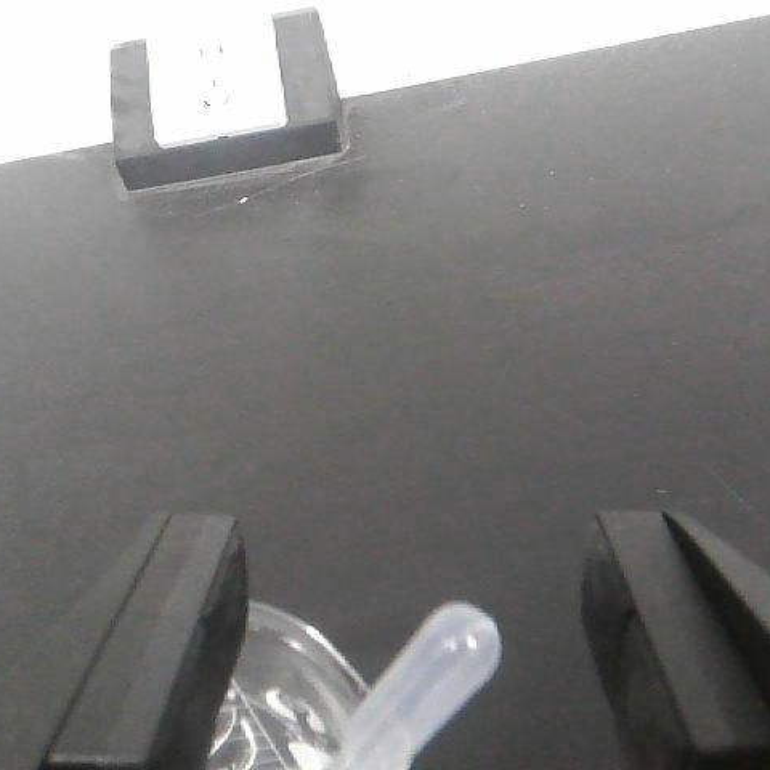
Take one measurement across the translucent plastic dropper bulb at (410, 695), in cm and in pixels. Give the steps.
Physical span ≈ 1.2 cm
Opposite edges: (384, 674), (444, 724)
Span in the image = sqrt((444 - 384)^2 + (724 - 674)^2) = 78 px
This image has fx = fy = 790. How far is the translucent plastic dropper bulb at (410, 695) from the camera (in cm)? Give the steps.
Distance from the camera = focal length * physical span / span in the image = 790 * 1.2 / 78 = 12.2 cm
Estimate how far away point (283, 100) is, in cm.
51.1
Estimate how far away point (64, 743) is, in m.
0.070
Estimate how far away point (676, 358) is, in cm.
33.0
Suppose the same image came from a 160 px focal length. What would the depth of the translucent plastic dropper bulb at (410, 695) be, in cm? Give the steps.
Distance from the camera = focal length * physical span / span in the image = 160 * 1.2 / 78 = 2.5 cm
